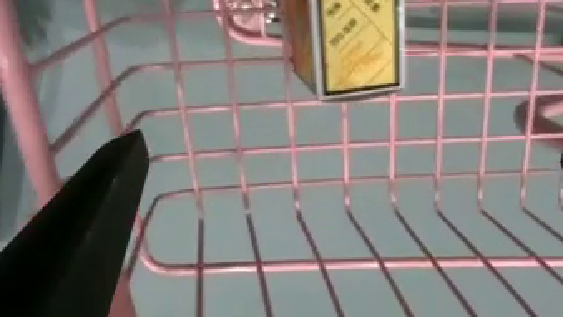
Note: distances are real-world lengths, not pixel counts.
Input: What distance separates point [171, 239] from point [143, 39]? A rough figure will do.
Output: That's roughly 13 inches.
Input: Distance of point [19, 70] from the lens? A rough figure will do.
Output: Approximately 5 inches.
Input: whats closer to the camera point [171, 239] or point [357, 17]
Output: Point [357, 17] is closest.
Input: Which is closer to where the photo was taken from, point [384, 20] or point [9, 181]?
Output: That would be point [384, 20].
